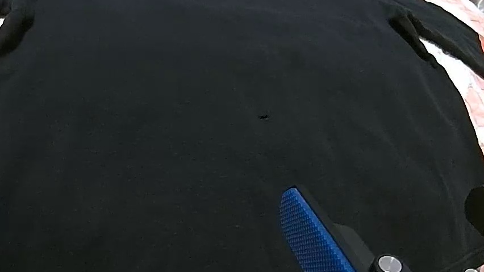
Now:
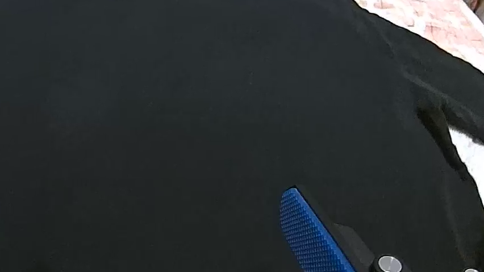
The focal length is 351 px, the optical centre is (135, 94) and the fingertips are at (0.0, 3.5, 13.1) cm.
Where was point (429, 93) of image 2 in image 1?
[399, 8]
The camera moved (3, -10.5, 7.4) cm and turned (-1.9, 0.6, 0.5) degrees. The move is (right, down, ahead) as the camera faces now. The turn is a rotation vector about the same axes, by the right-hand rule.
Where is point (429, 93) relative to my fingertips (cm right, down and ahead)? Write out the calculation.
In image 1: (399, 8)
Lens distortion: too large to triangulate
Depth by eye ≈ 22.1 cm
Right of the camera ≈ 25.1 cm
Down from the camera ≈ -0.1 cm
Offset = (right, down, depth) − fingertips = (25.1, -0.1, 22.1) − (0.0, 3.5, 13.1) = (25.1, -3.6, 9.0) cm
Between the fingers? no
